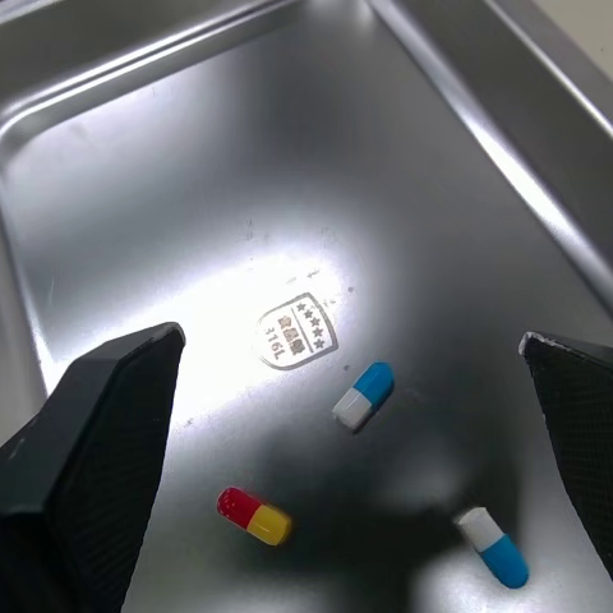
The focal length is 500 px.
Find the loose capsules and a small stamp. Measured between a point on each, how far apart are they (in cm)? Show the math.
Loose capsules: at (364, 395), depth ≈ 13.5 cm
Small stamp: at (298, 330), depth ≈ 14.8 cm
Difference across the image ≈ 2.5 cm
Depth difference = 14.8 − 13.5 = 1.3 cm
Straight-line distance = √(difference across the image² + depth difference²) = √(2.5² + 1.3²) = 2.8 cm
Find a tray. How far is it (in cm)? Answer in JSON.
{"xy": [101, 179], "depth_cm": 17.5}
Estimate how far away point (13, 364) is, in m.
0.148
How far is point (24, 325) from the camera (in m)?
0.155
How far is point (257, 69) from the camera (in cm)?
18.8
